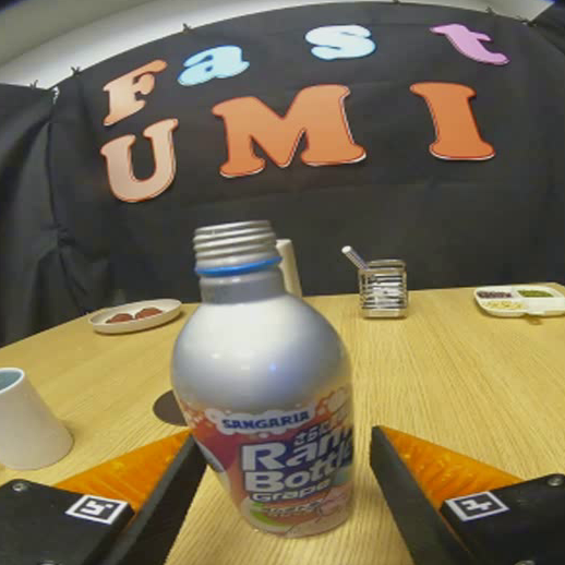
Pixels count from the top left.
Out of the silver metal bottle and the pale wooden table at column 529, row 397, which is closer in? Reply in plain English. Of the silver metal bottle and the pale wooden table, the camera is closer to the silver metal bottle.
How wide does the hand have to open to take the silver metal bottle? Roughly is fine. Reply in plain English. The silver metal bottle is roughly 6 cm across.
Which one is closer to the lens, the dark round coaster or the white mug, in this image? Reply in plain English. Measured from the camera, the closer of the dark round coaster and the white mug is the white mug.
